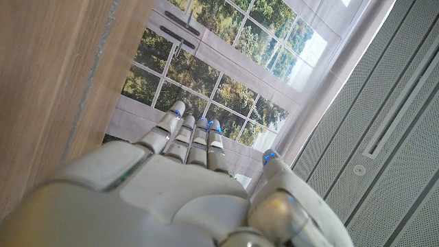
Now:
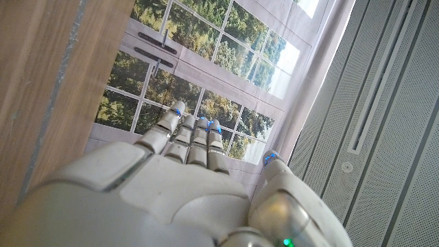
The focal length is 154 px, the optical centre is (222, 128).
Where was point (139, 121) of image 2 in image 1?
[159, 97]
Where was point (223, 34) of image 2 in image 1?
[248, 18]
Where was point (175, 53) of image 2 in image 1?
[198, 34]
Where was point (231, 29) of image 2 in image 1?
[256, 13]
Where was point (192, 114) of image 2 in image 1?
[208, 97]
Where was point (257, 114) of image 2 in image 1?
[272, 105]
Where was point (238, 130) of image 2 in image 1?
[251, 117]
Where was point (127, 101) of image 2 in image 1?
[150, 78]
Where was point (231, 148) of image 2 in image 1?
[242, 134]
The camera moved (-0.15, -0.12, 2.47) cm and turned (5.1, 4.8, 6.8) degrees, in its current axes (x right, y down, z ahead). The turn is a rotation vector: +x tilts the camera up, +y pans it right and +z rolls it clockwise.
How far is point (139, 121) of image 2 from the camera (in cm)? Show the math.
Same point in image 1: (159, 97)
Lens distortion: small
With the camera's turn undone = (159, 97) rotated by (-5.1, -4.8, -6.8) degrees = (142, 119)
Shift in x = 142 - 139 = 3 px, too small to triangulate
Depth by eye: about 54.6 cm
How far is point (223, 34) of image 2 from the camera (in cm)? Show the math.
Same point in image 1: (248, 18)
Lens distortion: small, but non-square pixels can throw off triangulation
Depth by eye: about 60.2 cm
